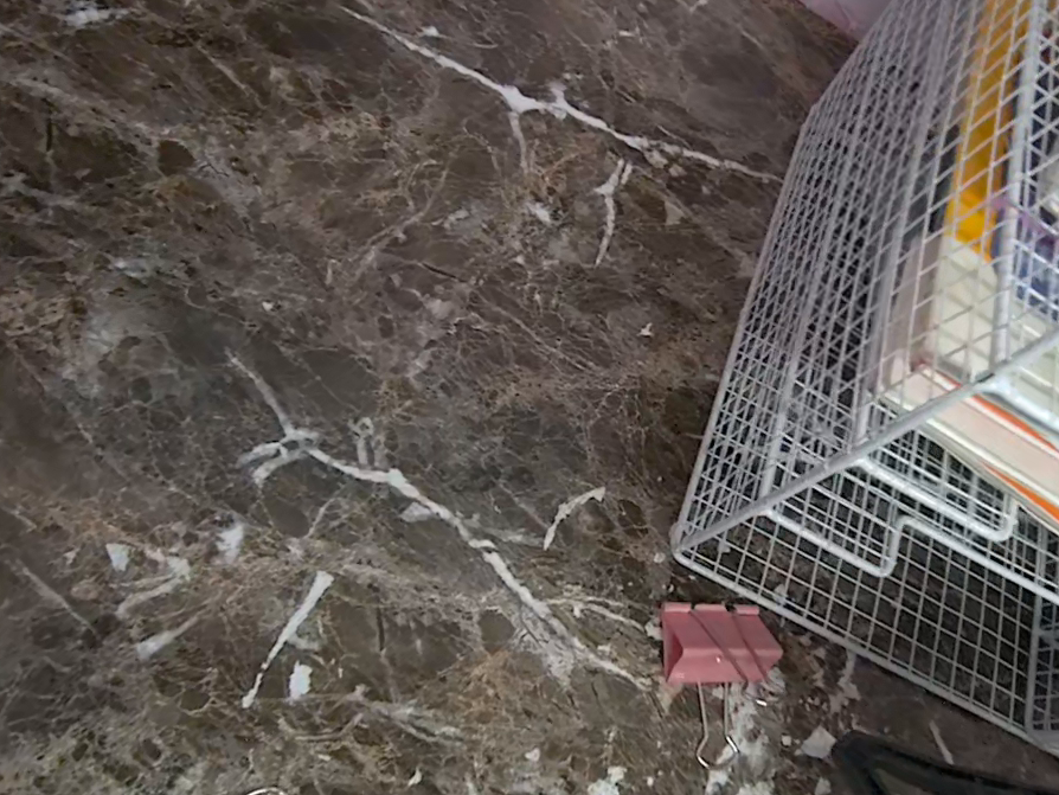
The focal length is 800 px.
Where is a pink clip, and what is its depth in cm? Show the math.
Position in the image: (718, 645)
Edges: (663, 644), (778, 644)
Size in the image = 778 - 663 = 115 px
Real size ≈ 5.4 cm
Distance from the camera = focal length * real size / size in the image = 800 * 5.4 / 115 = 37.6 cm
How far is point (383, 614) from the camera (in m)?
0.332
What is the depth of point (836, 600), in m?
0.407
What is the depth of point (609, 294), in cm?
42.1
